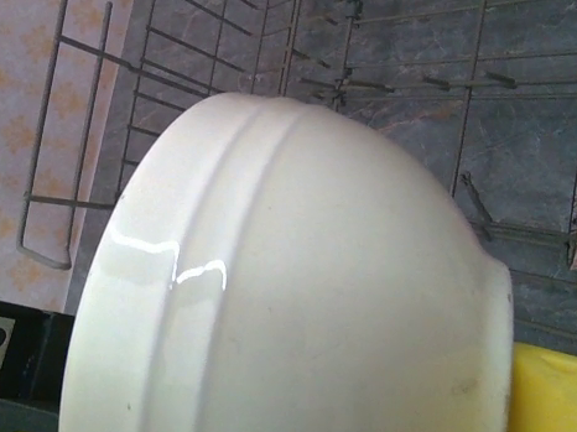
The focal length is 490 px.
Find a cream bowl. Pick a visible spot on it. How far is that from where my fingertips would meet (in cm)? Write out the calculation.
Where the fingertips would meet: pixel (233, 366), depth ≈ 9.3 cm
Cream bowl: pixel (289, 300), depth ≈ 6.8 cm
Forward = object depth - fingertip depth = 6.8 - 9.3 = -2.5 cm
Right of the fingertips ≈ 0.8 cm
Down from the fingertips ≈ -1.9 cm
Total distance = √(forward² + right² + down²) = √((-2.5)² + 0.8² + (-1.9)²) = 3.2 cm
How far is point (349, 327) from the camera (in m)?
0.069
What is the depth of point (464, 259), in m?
0.081
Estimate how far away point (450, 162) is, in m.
0.380
